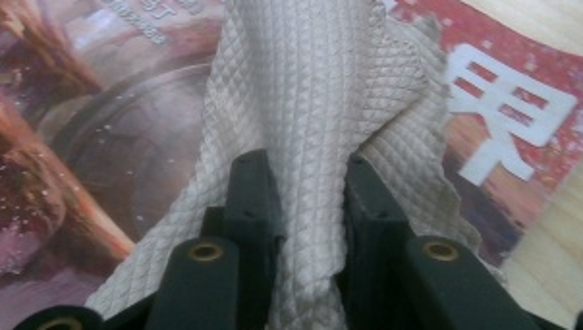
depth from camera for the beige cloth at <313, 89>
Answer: Approximately 8.6 cm
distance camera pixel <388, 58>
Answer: Approximately 10.1 cm
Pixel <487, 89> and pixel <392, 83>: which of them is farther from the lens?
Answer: Pixel <487, 89>
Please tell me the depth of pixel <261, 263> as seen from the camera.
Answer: Approximately 7.1 cm
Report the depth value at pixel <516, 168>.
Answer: Approximately 11.8 cm
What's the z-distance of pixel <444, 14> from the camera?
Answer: Approximately 14.0 cm
